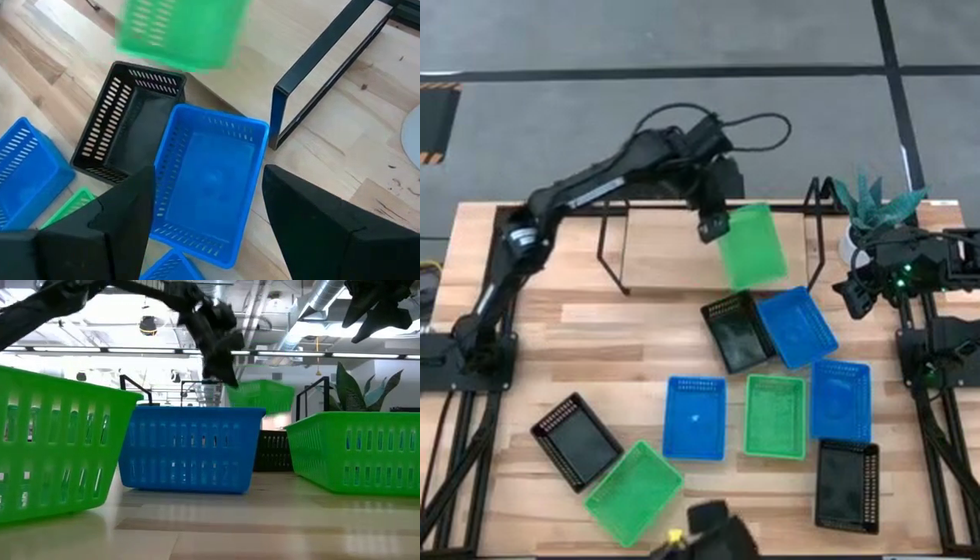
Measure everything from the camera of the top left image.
In the wrist cam, what up/down offset separates the end effector's pointing axis from the blue basket seen at 206,179? Answer in a sentence. Relative to where the jaws point in the wrist view, the blue basket seen at 206,179 is 126 mm down.
Looking at the gripper, is the black basket seen at 133,121 off to its left or its right? Answer in a sentence. The black basket seen at 133,121 lies to the gripper's left.
Say the depth of the black basket seen at 133,121. Answer in a sentence. The black basket seen at 133,121 sits 406 mm from the camera.
